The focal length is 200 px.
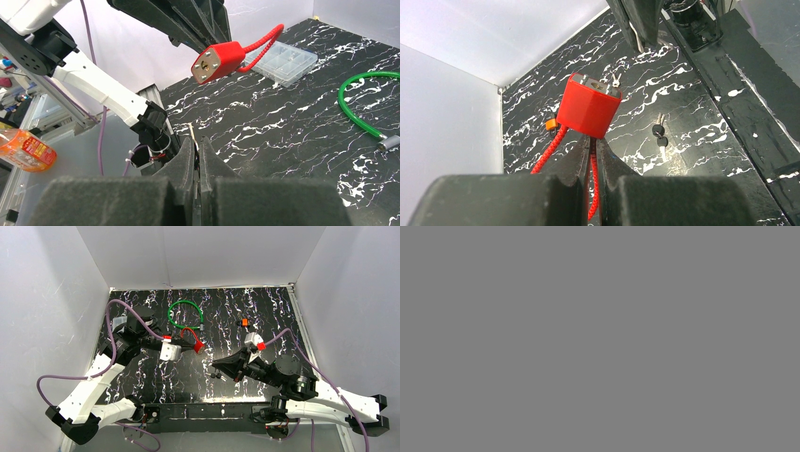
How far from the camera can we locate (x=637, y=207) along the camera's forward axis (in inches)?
1.21

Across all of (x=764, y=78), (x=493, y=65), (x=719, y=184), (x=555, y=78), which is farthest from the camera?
(x=493, y=65)

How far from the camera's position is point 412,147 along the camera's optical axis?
0.57m

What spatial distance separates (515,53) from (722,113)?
752mm

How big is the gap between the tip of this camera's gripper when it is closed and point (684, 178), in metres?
0.12

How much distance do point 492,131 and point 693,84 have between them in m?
0.74

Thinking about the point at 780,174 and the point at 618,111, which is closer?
the point at 780,174

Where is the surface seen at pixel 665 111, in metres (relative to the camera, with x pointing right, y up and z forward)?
(0.159, 0.009, 0.471)

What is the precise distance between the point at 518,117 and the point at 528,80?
157 millimetres

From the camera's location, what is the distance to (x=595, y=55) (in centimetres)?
64.9

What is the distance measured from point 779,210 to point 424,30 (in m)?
1.01

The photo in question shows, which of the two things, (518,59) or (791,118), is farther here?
(518,59)

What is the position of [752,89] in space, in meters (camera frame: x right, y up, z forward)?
(0.298, 0.047, 0.384)

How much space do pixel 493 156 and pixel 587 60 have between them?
504 millimetres

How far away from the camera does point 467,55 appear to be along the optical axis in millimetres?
773

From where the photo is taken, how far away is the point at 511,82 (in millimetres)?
898

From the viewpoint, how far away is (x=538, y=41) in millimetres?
795

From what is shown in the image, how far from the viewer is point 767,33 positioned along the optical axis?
0.40m

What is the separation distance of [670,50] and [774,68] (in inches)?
8.28

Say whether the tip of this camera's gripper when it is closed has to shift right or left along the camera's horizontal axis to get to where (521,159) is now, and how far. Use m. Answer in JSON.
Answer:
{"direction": "left", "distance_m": 0.256}

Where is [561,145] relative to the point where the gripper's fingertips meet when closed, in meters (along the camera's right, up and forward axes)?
(-0.105, -0.074, 0.471)

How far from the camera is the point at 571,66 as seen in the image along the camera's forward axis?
0.70 metres

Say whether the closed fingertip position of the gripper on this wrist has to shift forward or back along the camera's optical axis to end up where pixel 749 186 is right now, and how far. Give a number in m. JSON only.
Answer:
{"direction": "forward", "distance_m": 0.197}

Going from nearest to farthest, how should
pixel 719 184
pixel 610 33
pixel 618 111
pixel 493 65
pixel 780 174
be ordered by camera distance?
pixel 719 184, pixel 780 174, pixel 618 111, pixel 610 33, pixel 493 65

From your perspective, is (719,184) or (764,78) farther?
(764,78)

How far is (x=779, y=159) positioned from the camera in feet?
1.11

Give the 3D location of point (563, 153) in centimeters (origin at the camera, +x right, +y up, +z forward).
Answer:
(-9.8, -11.5, 60.7)
